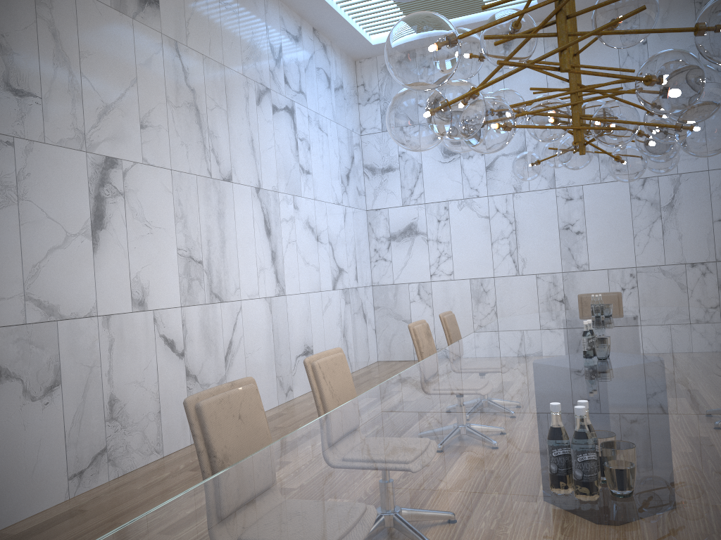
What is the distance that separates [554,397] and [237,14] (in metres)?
5.94

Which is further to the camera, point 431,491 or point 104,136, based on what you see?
point 104,136

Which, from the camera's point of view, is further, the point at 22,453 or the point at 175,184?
the point at 175,184

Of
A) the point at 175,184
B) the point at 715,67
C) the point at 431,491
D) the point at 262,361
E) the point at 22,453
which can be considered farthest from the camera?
the point at 715,67

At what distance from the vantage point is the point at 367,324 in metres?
9.96

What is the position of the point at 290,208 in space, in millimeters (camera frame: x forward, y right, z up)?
(7789, -874, 768)

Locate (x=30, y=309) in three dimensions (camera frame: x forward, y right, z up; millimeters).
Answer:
(4173, -2205, -266)

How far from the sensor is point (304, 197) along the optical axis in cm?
818

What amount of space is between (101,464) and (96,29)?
336 centimetres

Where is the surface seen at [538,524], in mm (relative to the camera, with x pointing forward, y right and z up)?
(1328, 378, -541)

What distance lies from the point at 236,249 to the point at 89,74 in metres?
2.32

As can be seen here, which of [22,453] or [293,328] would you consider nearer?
[22,453]

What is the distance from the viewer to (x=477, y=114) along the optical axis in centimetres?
283

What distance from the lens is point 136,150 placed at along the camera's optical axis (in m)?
5.26

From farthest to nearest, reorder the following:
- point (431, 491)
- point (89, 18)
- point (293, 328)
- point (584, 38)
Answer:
point (293, 328) → point (89, 18) → point (584, 38) → point (431, 491)

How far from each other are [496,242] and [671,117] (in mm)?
6576

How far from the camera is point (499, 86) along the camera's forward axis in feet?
31.2

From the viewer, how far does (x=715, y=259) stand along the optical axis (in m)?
8.50

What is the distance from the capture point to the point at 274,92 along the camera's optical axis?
25.0ft

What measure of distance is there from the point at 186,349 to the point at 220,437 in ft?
11.4

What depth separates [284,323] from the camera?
741 centimetres

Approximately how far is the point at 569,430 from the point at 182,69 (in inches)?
203

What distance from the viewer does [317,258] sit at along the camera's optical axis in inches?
331
